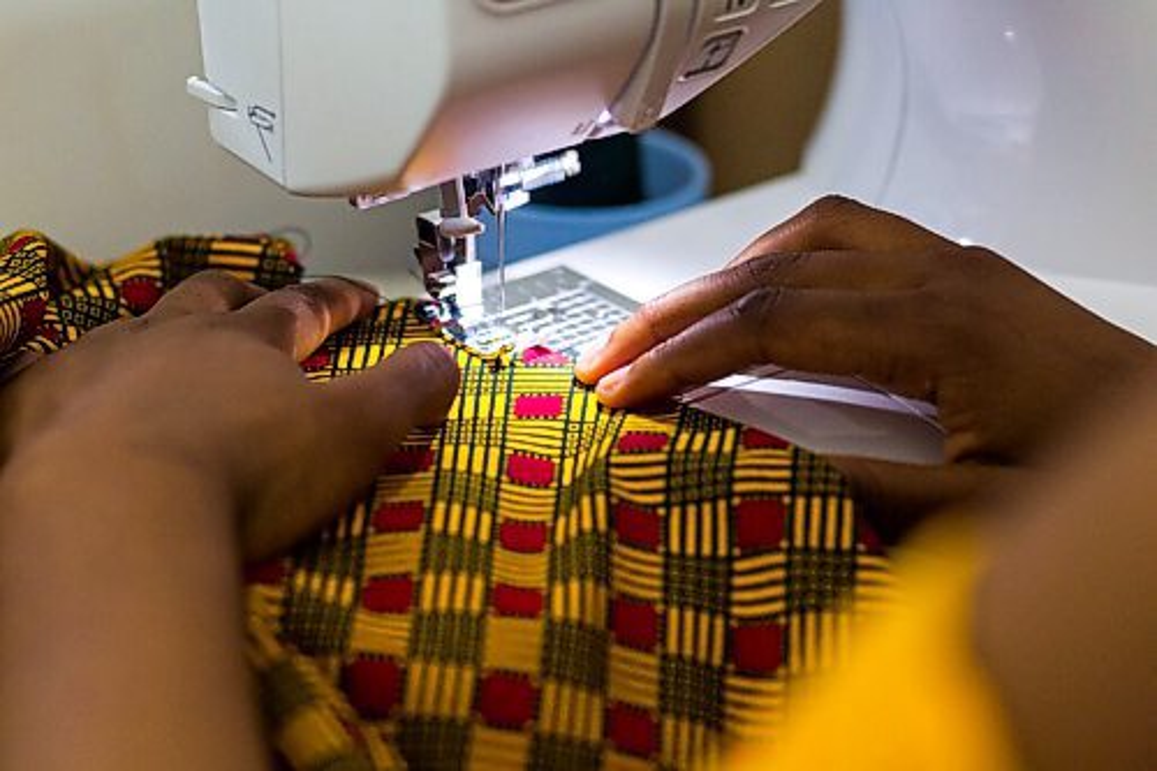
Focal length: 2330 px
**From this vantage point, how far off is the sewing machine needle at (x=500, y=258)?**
21.2in

